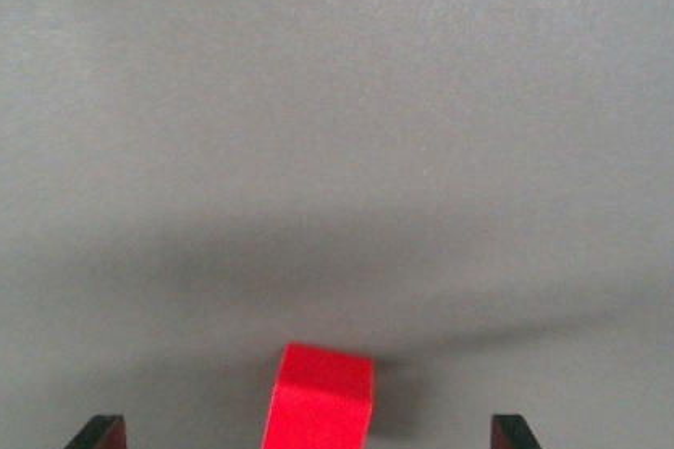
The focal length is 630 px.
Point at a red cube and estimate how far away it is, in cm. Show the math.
Location: (317, 412)
Edges: (271, 405), (369, 425)
Size in the image = √((369 − 271)² + (425 − 405)²) = 100 px
Real size ≈ 3.5 cm
Depth = focal length × real size / size in the image = 630 × 3.5 / 100 = 22.1 cm
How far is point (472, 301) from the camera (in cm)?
24.2
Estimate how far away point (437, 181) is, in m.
0.233
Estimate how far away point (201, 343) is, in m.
0.250
